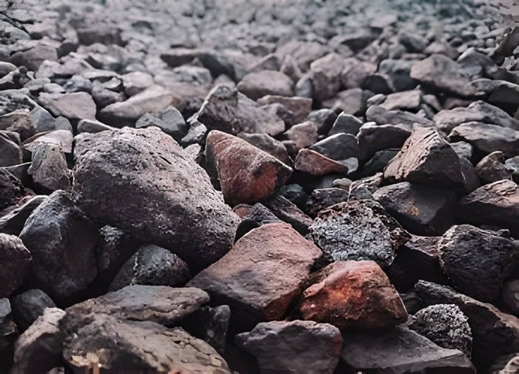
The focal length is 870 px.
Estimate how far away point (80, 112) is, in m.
1.679
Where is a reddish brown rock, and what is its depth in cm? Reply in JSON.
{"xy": [259, 273], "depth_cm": 127.8}
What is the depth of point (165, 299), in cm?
119.0
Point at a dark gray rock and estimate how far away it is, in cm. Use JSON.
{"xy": [153, 194], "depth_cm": 127.1}
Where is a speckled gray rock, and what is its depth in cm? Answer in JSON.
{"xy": [358, 232], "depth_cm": 136.4}
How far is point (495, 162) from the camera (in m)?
1.623
